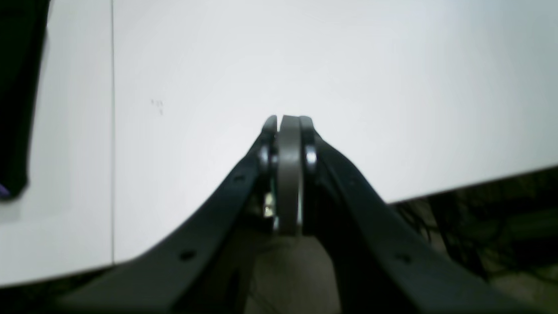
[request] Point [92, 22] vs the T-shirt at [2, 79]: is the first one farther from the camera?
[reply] Yes.
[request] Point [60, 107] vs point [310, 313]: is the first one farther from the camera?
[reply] No.
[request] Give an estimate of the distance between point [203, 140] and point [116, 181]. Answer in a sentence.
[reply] The direct distance between point [203, 140] and point [116, 181] works out to 7.2 cm.
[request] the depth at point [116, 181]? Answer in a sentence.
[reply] Point [116, 181] sits 21.9 cm from the camera.
